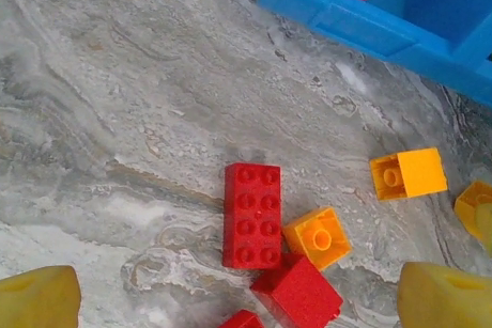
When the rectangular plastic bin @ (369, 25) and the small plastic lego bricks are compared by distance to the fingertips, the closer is the small plastic lego bricks.
